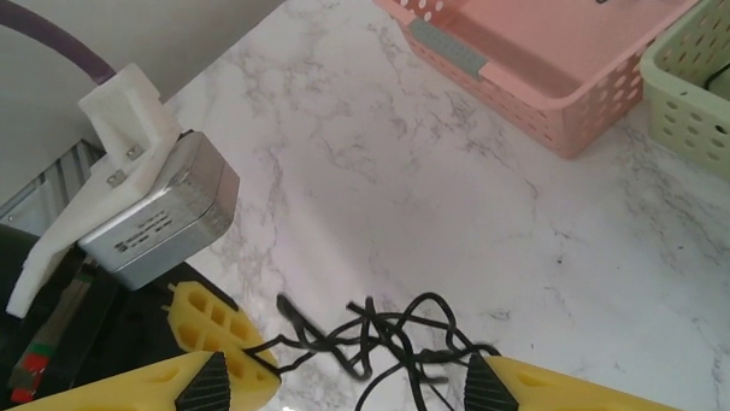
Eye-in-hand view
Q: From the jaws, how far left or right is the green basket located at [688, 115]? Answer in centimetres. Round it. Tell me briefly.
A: Just about 20 centimetres right.
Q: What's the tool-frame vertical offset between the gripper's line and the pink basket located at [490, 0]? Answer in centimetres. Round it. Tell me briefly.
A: About 4 centimetres up.
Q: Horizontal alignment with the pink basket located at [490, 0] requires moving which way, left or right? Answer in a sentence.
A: For the pink basket located at [490, 0], it's right.
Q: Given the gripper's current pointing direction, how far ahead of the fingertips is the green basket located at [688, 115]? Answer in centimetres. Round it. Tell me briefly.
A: About 20 centimetres, forward only.
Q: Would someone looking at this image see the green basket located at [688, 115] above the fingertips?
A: Yes.
